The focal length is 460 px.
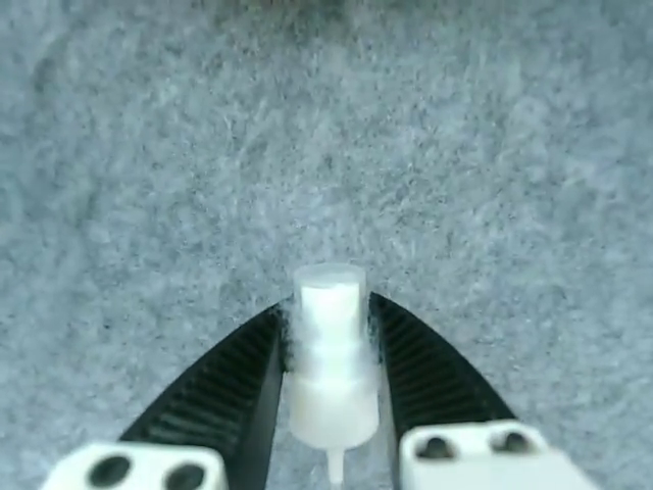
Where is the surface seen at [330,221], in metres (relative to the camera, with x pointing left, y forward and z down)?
(-0.001, 0.136, -0.007)

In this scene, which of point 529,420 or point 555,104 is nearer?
point 555,104

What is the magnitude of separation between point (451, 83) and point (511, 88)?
0.052 feet

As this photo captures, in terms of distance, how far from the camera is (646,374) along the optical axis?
14.7 cm

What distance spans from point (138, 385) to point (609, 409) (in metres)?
0.157

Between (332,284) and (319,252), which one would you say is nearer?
(332,284)

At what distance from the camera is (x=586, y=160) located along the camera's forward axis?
127mm

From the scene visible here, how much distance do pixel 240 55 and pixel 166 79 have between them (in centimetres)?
2.1

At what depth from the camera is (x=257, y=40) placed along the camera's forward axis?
121 mm

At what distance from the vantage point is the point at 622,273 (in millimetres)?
137

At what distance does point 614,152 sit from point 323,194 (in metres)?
0.080

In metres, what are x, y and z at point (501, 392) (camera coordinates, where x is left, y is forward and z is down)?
(-0.057, 0.151, 0.048)

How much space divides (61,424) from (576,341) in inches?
6.95

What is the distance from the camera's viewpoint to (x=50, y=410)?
16.2 centimetres

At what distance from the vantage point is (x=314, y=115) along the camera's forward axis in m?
0.127

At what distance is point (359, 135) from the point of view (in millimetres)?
128

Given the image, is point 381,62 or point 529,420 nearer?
point 381,62

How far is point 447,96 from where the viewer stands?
0.123 m

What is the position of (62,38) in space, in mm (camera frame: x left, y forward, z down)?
(70, 123, -55)

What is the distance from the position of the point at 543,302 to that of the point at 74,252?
144 millimetres

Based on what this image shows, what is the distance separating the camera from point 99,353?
15.4 centimetres
